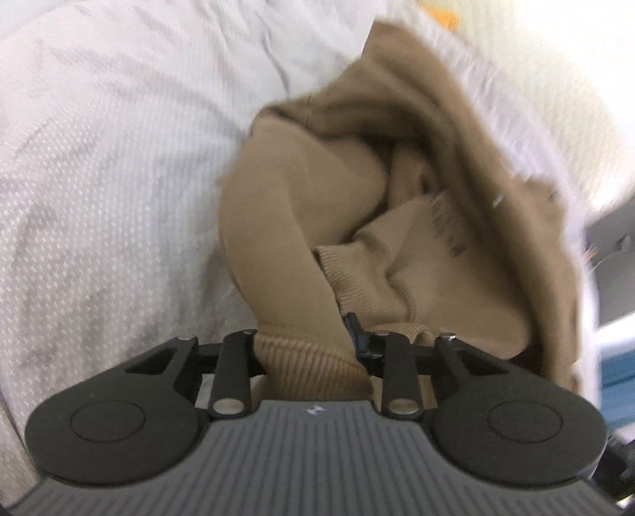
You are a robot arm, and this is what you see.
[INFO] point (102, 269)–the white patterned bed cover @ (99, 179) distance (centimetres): 6.7
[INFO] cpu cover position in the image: No cpu cover in view.
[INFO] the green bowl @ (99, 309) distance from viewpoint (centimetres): No green bowl in view.
